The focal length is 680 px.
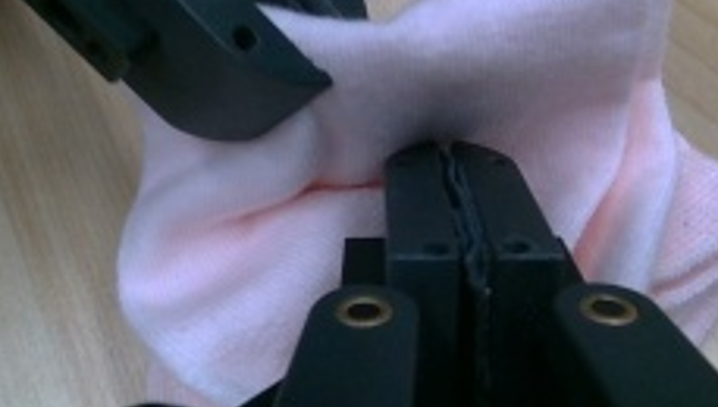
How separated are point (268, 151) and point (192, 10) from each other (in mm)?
24

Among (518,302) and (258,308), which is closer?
(518,302)

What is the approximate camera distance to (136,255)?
9.2 cm

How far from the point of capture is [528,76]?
80 mm

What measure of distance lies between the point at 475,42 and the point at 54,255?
0.085 metres

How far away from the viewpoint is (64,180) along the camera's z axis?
0.128m

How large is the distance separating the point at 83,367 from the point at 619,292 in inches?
3.33

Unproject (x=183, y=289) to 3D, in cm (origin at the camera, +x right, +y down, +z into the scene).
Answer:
(-2.3, 1.1, 9.2)

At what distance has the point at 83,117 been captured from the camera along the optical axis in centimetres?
13.4

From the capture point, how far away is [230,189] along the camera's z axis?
9.8 cm

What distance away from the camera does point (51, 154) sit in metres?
0.131

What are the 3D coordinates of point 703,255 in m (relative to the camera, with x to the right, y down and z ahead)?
(0.050, 0.007, 0.097)

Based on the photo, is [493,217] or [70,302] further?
[70,302]

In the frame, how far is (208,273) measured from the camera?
9.2 centimetres

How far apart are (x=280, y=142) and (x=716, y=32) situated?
10.4 cm

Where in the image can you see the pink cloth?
(506,76)

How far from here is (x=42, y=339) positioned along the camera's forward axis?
0.115 m

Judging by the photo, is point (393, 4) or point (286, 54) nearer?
point (286, 54)
